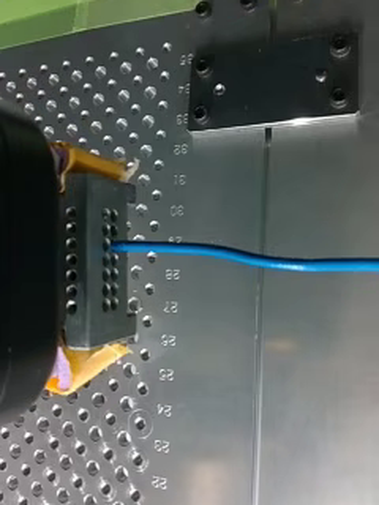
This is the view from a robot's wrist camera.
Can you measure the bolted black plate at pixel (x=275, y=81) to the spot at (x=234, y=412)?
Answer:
0.19 m
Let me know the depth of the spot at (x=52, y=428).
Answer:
0.30 m
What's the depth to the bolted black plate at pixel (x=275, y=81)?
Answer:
0.28 m
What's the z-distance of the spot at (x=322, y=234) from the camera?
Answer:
0.26 m
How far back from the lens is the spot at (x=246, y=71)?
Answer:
0.29 m
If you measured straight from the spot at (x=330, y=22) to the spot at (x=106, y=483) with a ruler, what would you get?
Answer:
0.30 m
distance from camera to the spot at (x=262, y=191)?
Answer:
0.28 m
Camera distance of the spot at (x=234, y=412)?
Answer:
0.26 m
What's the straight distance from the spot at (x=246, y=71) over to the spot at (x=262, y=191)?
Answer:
0.07 m
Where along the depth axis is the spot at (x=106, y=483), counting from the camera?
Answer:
0.29 m
